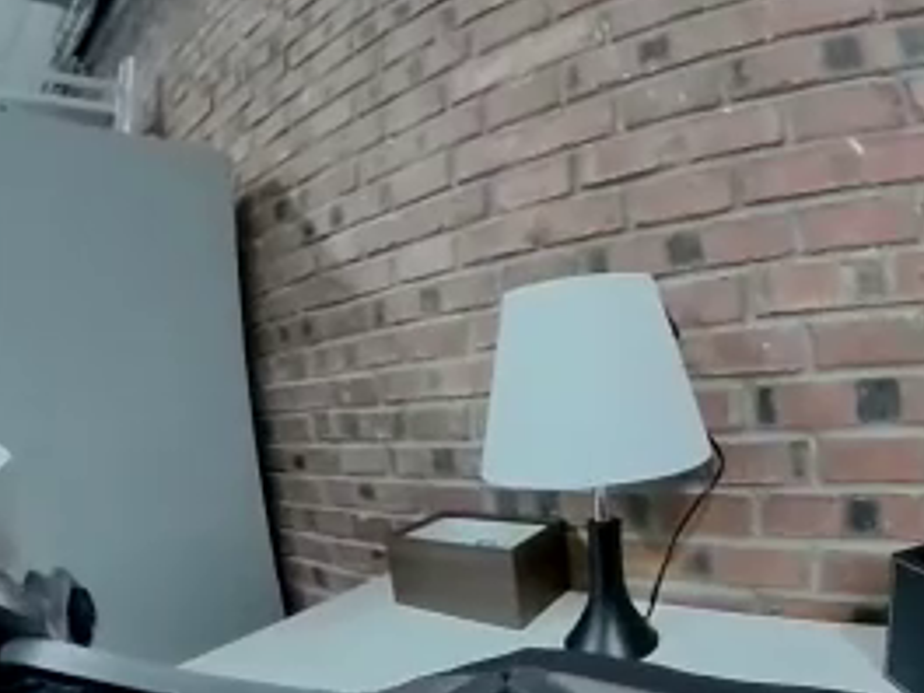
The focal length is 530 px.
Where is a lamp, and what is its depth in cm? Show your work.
Position in the image: (593, 404)
Edge pixels: (484, 465), (701, 465)
Apparent size = 701 - 484 = 217 px
True size: about 18.7 cm
Distance from the camera = focal length * true size / apparent size = 530 * 18.7 / 217 = 45.7 cm
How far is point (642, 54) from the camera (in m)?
0.545
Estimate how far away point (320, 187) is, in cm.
86.7
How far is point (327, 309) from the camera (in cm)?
88.7
